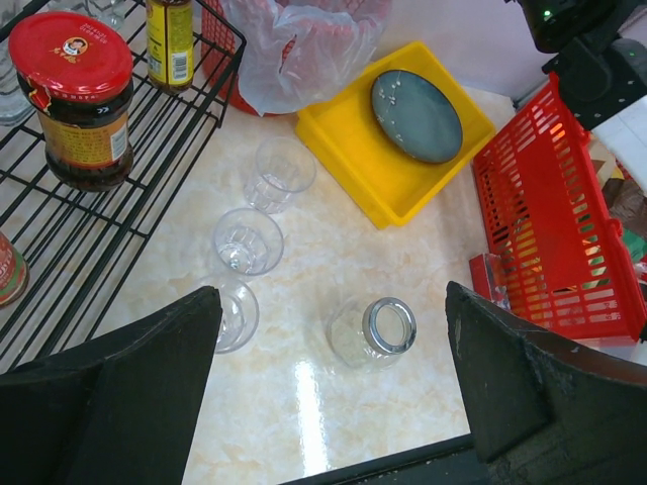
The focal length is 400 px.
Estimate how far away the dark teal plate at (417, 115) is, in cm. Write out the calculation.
Physical size ≈ 20.9 cm
Opposite edges: (378, 77), (455, 154)
Apparent size = sqrt((455 - 378)^2 + (154 - 77)^2) = 109 px
Distance from the camera = focal length * physical size / apparent size = 400 * 20.9 / 109 = 76.7 cm
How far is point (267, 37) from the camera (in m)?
0.420
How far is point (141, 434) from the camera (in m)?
0.089
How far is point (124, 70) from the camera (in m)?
0.256
